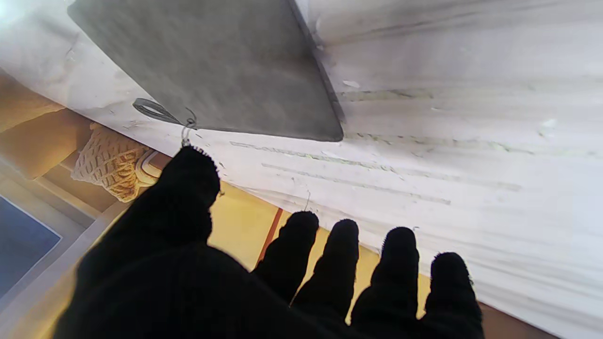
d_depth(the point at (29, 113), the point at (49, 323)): 29.3 centimeters
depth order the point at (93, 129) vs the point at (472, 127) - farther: The point at (93, 129)
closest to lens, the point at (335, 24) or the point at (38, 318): The point at (335, 24)
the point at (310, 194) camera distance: 40.5 centimeters
